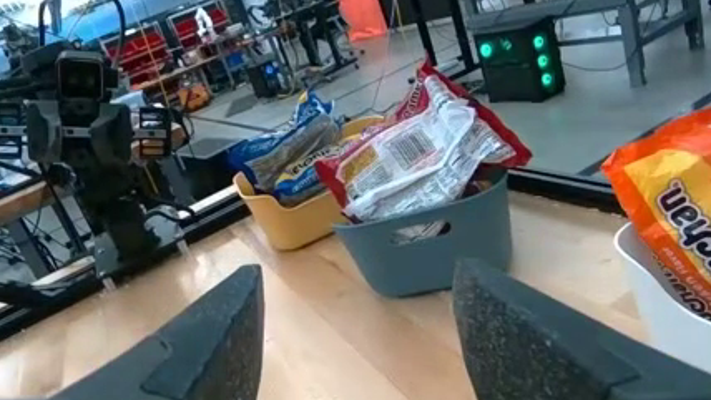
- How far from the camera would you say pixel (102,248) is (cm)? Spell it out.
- seventy-one centimetres
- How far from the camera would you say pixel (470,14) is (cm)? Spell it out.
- three hundred seventy-four centimetres
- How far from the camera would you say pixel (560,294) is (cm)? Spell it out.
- forty centimetres
